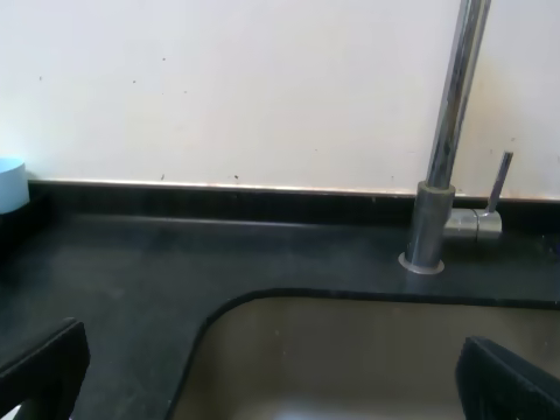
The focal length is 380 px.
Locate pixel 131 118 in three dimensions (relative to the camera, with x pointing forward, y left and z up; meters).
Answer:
(0.484, 0.190, 0.117)

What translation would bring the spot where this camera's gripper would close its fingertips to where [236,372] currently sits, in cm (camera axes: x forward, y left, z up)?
(23.2, 3.6, -10.6)

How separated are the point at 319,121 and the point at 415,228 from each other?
17.2 centimetres

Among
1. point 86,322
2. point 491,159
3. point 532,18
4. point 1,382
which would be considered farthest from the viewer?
point 491,159

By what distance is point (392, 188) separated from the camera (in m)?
0.51

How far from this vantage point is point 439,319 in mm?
381

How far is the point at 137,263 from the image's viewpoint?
432mm

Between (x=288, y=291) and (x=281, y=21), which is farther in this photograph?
(x=281, y=21)

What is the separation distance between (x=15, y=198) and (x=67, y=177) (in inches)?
2.95

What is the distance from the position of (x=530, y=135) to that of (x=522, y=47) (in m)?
0.11

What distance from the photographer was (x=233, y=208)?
0.51 meters

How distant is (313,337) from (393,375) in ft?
0.26

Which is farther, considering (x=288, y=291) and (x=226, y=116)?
(x=226, y=116)

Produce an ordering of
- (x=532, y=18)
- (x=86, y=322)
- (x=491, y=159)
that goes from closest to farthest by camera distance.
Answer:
(x=86, y=322) → (x=532, y=18) → (x=491, y=159)

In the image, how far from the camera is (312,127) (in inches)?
18.79

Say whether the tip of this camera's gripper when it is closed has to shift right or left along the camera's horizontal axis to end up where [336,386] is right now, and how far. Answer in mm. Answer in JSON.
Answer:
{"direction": "right", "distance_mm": 50}

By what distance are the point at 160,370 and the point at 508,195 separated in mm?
474

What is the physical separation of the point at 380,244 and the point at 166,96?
0.32m

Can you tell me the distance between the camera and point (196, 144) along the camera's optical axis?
0.49m

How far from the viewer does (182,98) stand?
47.0 cm

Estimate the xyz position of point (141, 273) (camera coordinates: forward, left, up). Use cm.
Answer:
(41.3, 15.1, -6.9)

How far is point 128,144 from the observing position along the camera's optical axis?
49.9 cm

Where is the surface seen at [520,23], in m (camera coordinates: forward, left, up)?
(0.429, -0.267, 0.207)

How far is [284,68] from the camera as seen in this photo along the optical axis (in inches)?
17.68

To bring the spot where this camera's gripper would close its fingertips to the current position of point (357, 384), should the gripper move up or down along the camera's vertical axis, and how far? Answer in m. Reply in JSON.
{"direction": "down", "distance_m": 0.115}

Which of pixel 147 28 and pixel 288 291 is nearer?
pixel 288 291

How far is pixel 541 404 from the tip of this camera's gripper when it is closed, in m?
0.06
